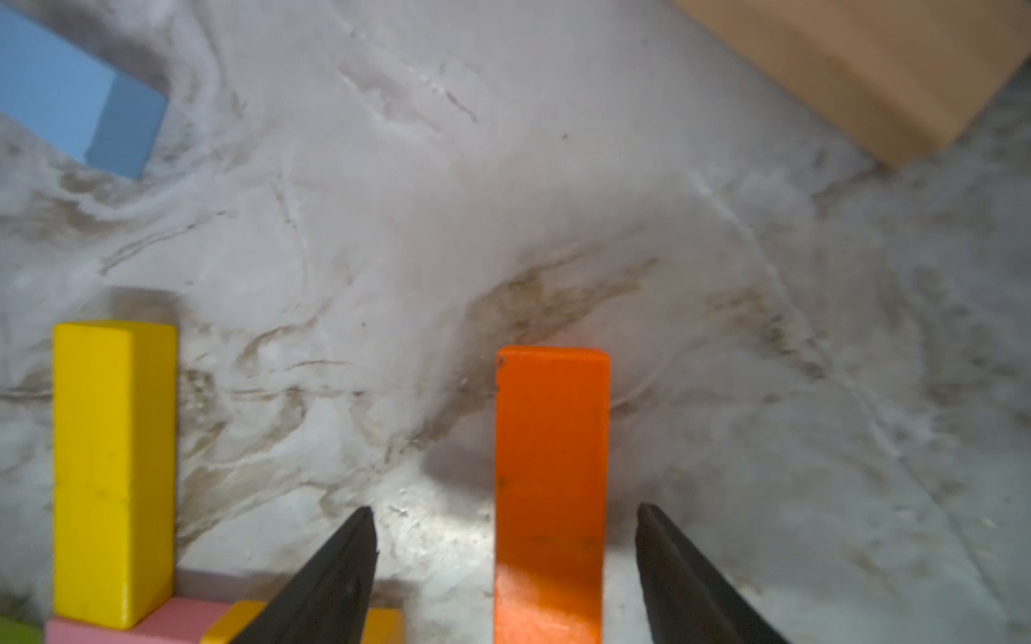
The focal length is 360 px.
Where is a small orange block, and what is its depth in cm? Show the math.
Location: (549, 445)
Edge pixels: (495, 494), (606, 496)
Span in the image = sqrt((606 - 495)^2 + (496 - 494)^2) = 111 px
Real span: about 2.8 cm
Distance from the camera = focal length * real span / span in the image = 360 * 2.8 / 111 = 9.1 cm
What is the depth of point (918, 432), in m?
0.093
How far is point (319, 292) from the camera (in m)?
0.115
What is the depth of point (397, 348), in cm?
11.2
